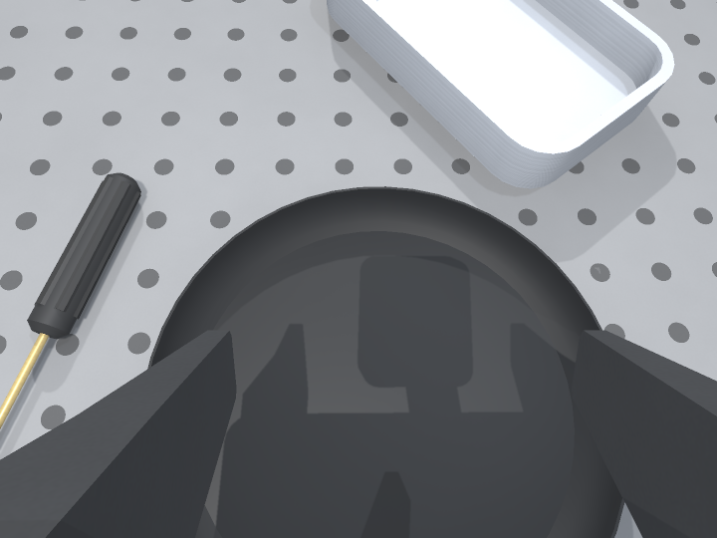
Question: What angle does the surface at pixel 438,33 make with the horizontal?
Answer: 0°

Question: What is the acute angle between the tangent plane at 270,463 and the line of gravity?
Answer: 90°

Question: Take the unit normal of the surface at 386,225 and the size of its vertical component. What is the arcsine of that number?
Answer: 57°

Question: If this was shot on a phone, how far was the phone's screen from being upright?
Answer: 67°

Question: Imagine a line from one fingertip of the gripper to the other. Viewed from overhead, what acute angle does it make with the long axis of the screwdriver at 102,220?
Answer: 75°

